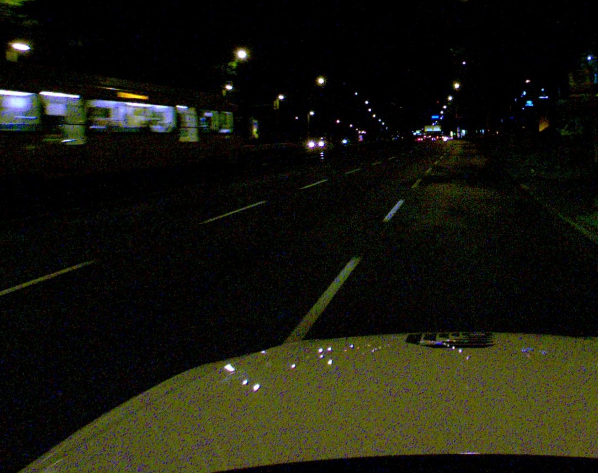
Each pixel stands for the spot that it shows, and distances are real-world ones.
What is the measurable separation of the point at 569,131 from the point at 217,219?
153 ft

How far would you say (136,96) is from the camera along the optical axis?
2189 cm

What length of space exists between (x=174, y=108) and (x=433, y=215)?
16.9m

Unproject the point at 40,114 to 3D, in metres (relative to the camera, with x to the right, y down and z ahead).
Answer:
(-7.15, -3.57, 17.53)

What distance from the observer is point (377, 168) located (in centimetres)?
2434

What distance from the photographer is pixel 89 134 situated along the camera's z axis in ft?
63.6

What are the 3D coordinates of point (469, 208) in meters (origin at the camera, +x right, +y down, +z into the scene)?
(3.53, -0.49, 10.84)

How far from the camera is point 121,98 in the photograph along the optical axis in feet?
68.5

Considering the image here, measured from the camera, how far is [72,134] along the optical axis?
61.4 feet

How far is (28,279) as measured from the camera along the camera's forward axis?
7.10m

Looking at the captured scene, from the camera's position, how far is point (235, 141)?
29.5m

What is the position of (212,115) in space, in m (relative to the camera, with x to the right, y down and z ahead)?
(-4.37, -6.37, 30.14)

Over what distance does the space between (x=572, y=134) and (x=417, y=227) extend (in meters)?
46.9

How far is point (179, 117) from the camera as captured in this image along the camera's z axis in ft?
79.7

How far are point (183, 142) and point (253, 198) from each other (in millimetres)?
11635

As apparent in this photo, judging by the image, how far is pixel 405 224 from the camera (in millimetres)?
9249

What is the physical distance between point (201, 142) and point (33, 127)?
918cm
